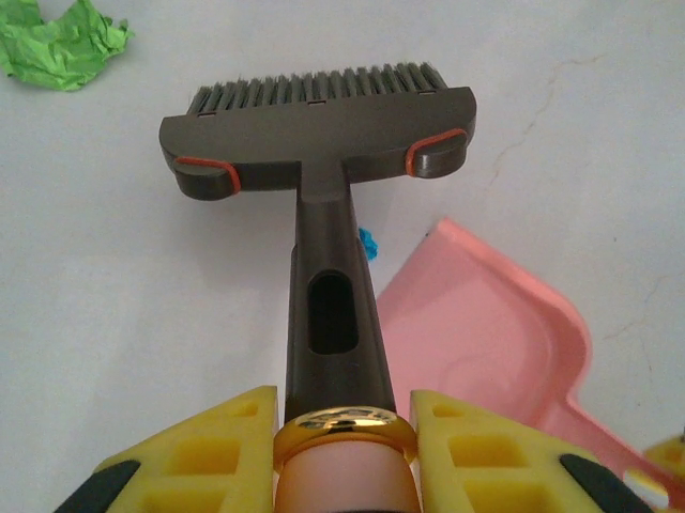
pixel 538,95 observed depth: 36.5 cm
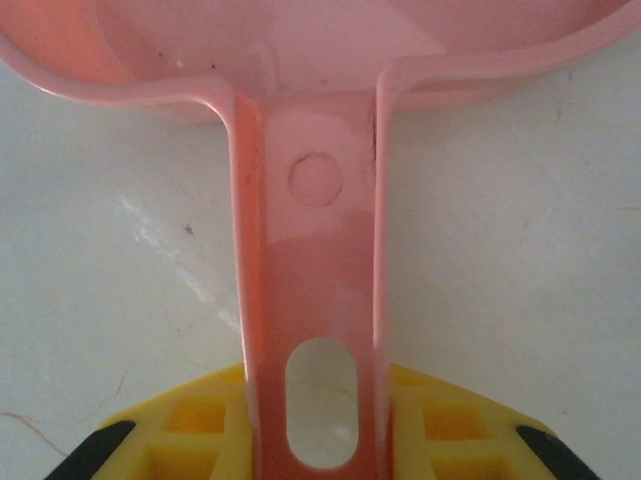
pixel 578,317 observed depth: 9.5 cm
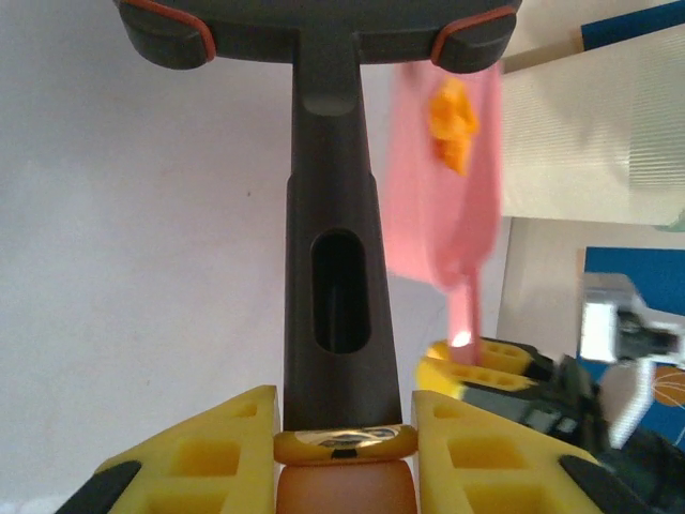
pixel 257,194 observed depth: 29.1 cm
